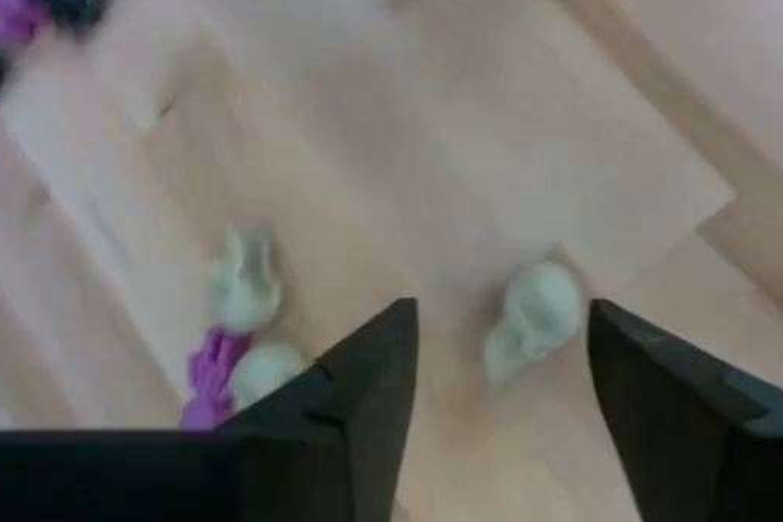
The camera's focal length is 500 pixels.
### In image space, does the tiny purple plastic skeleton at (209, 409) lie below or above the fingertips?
below

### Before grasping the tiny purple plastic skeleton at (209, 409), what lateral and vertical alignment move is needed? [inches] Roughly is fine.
4 left, 2 down

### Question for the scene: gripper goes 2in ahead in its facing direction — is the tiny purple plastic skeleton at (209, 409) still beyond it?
no

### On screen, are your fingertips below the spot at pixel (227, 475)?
no

